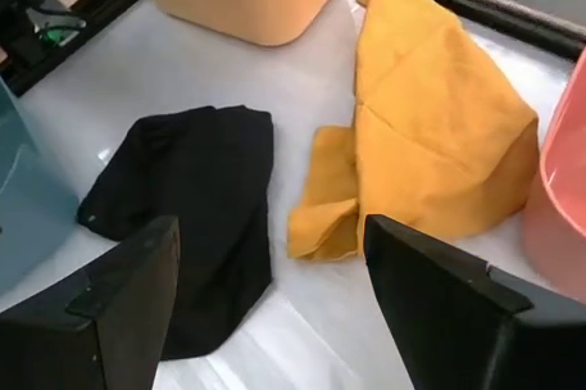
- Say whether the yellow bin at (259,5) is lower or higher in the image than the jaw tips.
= higher
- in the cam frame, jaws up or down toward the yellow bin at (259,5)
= up
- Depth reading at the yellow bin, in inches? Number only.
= 16.7
